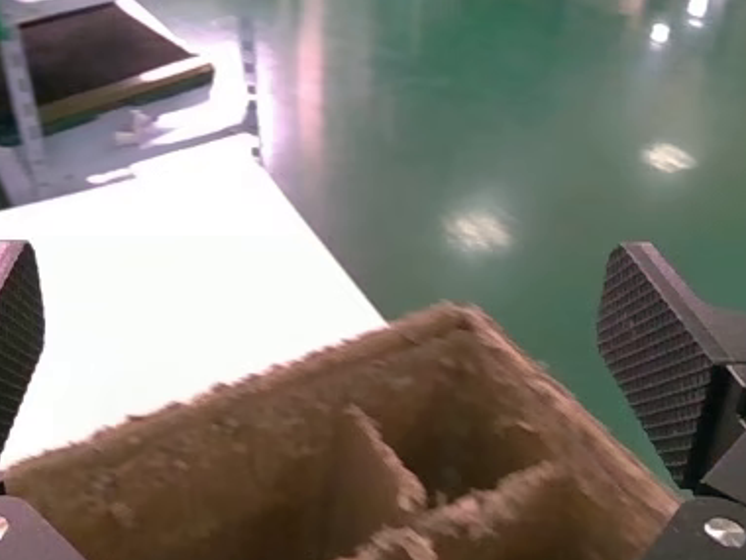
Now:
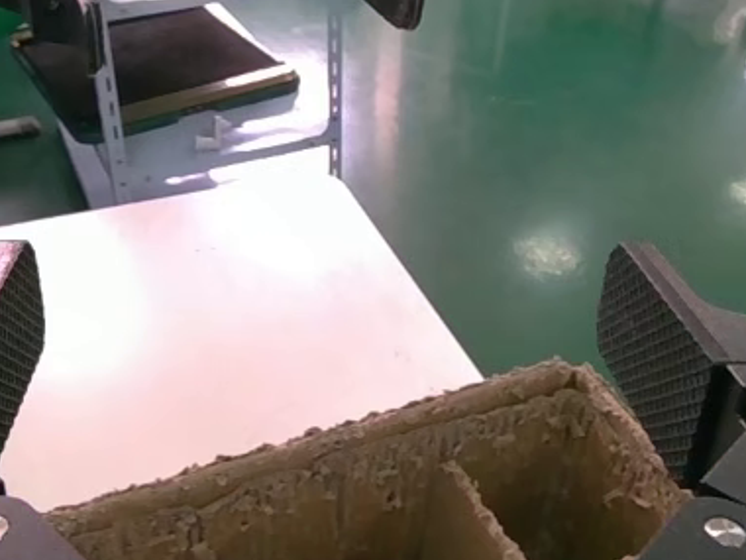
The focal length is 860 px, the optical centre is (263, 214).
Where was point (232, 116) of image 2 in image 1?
[150, 110]
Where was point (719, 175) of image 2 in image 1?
[631, 143]
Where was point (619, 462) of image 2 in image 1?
[504, 392]
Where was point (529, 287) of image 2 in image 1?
[454, 260]
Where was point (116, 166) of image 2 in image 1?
[36, 166]
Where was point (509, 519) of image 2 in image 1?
[410, 455]
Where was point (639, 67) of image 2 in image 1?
[547, 42]
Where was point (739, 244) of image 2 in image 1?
[648, 204]
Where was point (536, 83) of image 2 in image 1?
[451, 63]
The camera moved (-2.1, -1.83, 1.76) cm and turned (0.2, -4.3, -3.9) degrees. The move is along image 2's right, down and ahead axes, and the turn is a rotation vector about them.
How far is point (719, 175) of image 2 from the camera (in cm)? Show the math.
In image 1: (631, 143)
Lens distortion: small
With the camera's turn undone = (631, 143) rotated by (-0.2, 4.3, 3.9) degrees = (714, 172)
Shift in x = 714 − 719 = -5 px, too small to triangulate
Estimated depth ≈ 242.8 cm
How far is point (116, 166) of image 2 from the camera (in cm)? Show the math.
In image 1: (36, 166)
Lens distortion: small
With the camera's turn undone = (36, 166) rotated by (-0.2, 4.3, 3.9) degrees = (107, 157)
Shift in x = 107 − 116 = -9 px, too small to triangulate
Estimated depth ≈ 165.5 cm
